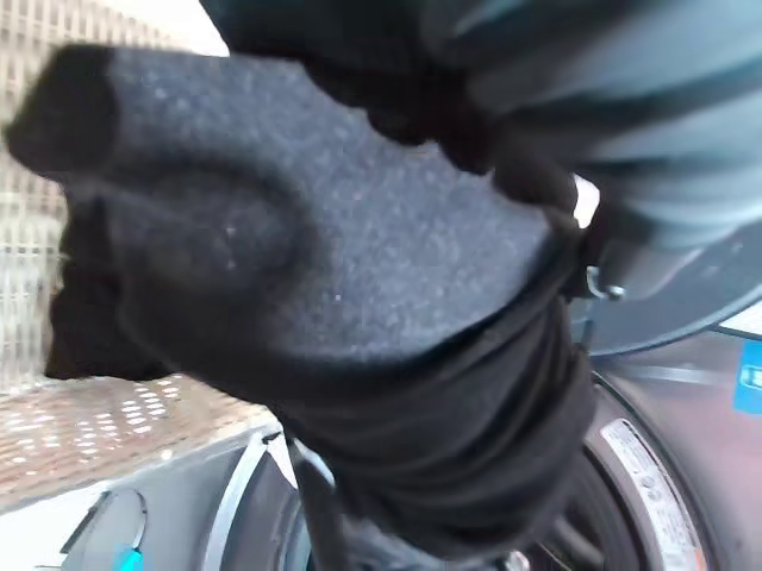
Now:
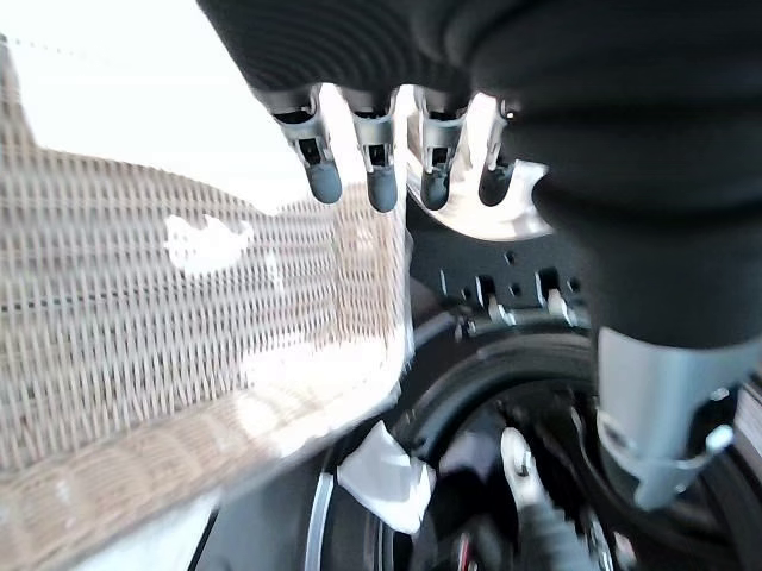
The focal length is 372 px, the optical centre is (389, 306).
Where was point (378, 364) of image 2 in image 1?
hidden
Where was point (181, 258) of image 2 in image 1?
hidden
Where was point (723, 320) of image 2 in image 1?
on the gripper
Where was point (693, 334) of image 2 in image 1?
on the gripper
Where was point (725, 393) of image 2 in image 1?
on the gripper
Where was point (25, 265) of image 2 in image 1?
out of view
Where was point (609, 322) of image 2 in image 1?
on the gripper
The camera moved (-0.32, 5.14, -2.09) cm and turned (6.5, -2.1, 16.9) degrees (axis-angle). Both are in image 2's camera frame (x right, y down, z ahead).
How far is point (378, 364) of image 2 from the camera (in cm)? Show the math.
Match in image 1: hidden, so can't triangulate
Estimated depth ~ 34.3 cm
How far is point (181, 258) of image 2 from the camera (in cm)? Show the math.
Match in image 1: hidden, so can't triangulate
Estimated depth ~ 25.7 cm
